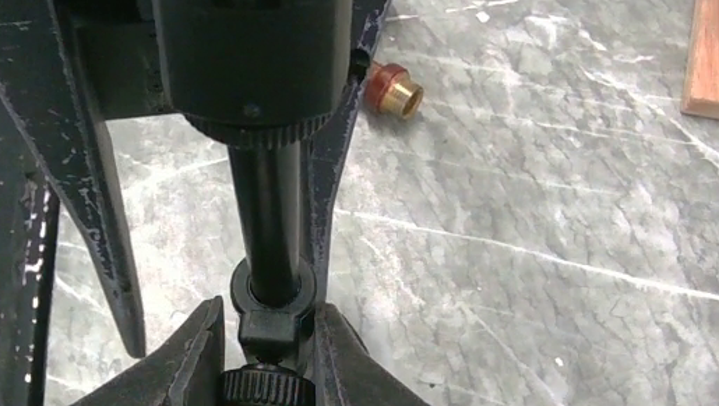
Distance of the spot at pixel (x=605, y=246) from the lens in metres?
0.307 m

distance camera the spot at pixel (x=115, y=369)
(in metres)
0.289 m

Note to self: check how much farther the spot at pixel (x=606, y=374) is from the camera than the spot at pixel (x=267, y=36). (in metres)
0.200 m

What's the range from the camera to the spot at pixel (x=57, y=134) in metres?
0.133 m

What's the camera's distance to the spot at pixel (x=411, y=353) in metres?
0.288 m

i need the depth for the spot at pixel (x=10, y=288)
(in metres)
0.310 m

